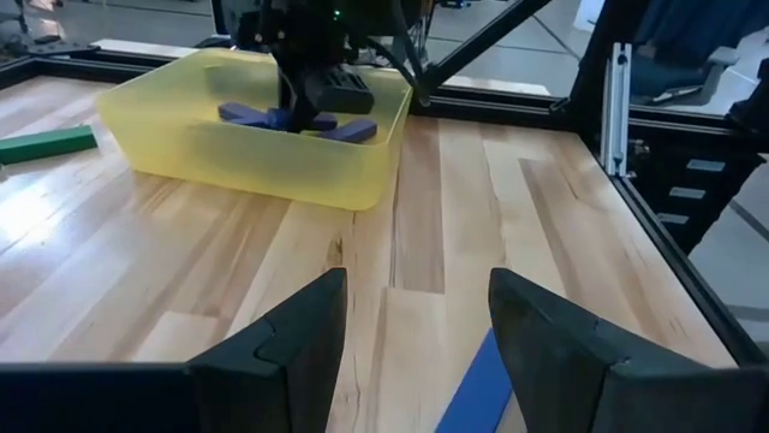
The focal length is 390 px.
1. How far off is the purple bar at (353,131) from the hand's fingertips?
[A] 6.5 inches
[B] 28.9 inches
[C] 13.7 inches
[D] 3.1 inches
C
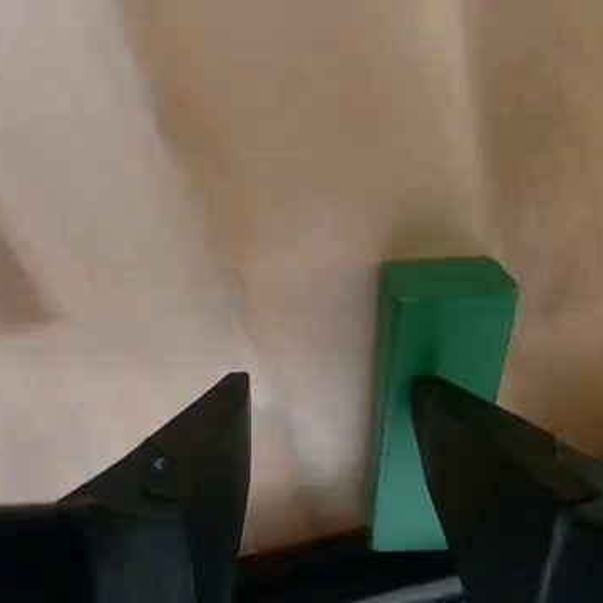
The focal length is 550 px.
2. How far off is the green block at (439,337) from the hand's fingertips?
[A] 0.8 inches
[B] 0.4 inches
A
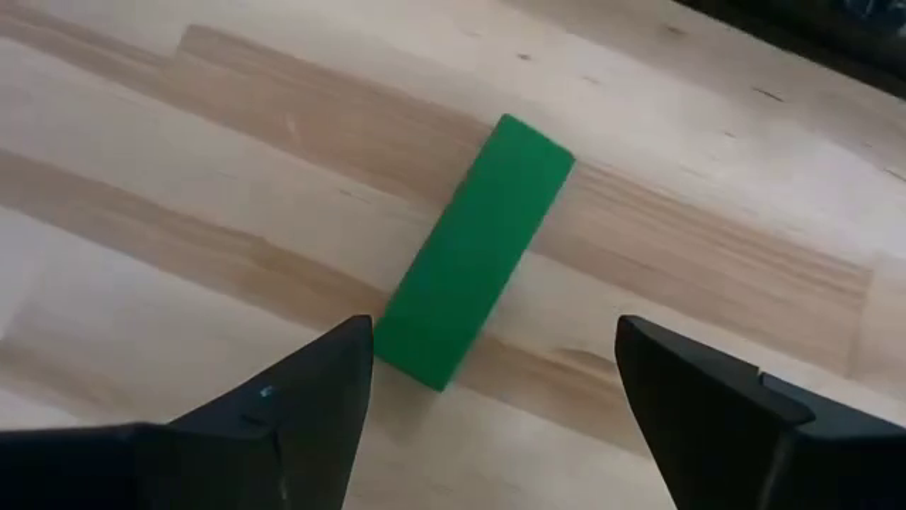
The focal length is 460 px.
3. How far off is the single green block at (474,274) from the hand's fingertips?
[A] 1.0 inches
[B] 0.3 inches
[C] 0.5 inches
A
